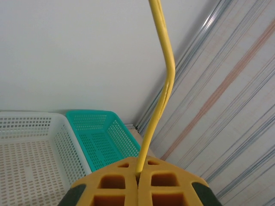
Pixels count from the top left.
please estimate depth for the surface at (257, 86)
In metres, please. A rough figure will do. Answer in JSON.
Answer: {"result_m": 0.67}
Which is nearer to the camera, would you say: the surface at (22, 72) or the surface at (223, 111)? Answer in JSON.
Answer: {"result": "surface at (22, 72)"}
farther from camera: the surface at (51, 69) or the surface at (75, 178)? Answer in JSON.
Answer: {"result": "surface at (51, 69)"}
How far does the surface at (26, 66) lie from the point of view of this shot? In metres, please. A rough figure will do. Answer in JSON.
Answer: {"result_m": 0.57}
Depth of the surface at (13, 175) from the viewer? In metres, please. A rough figure will do. Answer in JSON.
Answer: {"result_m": 0.49}
Measure how far the surface at (75, 178) and the surface at (13, 175) are from each other. In metres, please. A rough figure will do. Answer in JSON.
Answer: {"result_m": 0.18}
If you measured straight from the surface at (51, 69) to the surface at (223, 111) with a ruler, what would you get? In metres, please. A rough figure will do. Answer in JSON.
Answer: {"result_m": 0.74}
